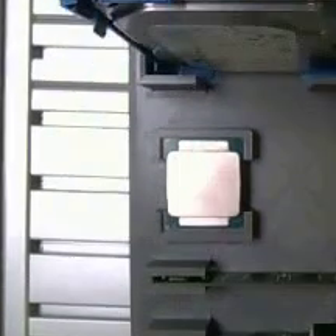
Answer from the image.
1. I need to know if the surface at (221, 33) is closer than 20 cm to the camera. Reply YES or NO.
NO.
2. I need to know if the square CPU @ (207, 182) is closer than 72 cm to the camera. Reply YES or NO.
YES.
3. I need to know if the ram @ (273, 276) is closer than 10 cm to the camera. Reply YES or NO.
NO.
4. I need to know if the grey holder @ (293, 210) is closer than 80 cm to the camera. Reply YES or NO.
YES.
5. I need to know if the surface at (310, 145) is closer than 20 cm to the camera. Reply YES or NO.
NO.
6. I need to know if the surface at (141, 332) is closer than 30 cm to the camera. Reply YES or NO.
NO.
